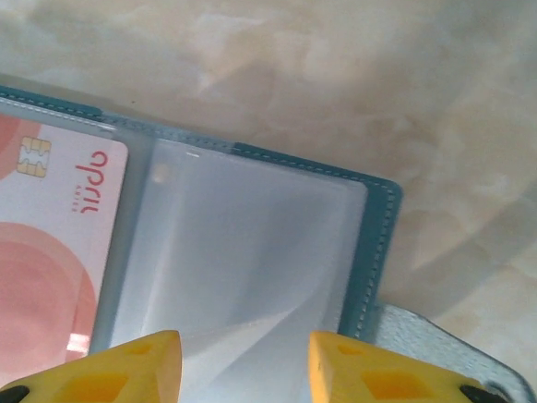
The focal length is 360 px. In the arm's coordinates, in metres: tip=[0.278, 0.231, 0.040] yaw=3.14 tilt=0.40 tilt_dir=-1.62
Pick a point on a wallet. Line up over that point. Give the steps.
Wallet: pixel (105, 228)
Going straight down, the gripper lands at: (244, 317)
Gap right in the image ~ -0.042 m
Gap up in the image ~ 0.029 m
Image right, in the arm's axes = (cos(yaw), sin(yaw)) = (cos(3.14), sin(3.14)) = (-1.000, 0.002)
Image up, in the arm's axes = (-sin(yaw), cos(yaw)) = (-0.002, -1.000)
Move = gap right * image right + gap up * image up = -0.042 * (-1.000, 0.002) + 0.029 * (-0.002, -1.000) = (0.042, -0.029) m
New position = tip + move = (0.278, 0.231) + (0.042, -0.029) = (0.320, 0.202) m
Length of the move = sqrt(0.042**2 + (-0.029)**2) = 0.051 m
Lined up to begin with (within 0.02 m)? 0.051 >= 0.02, so no
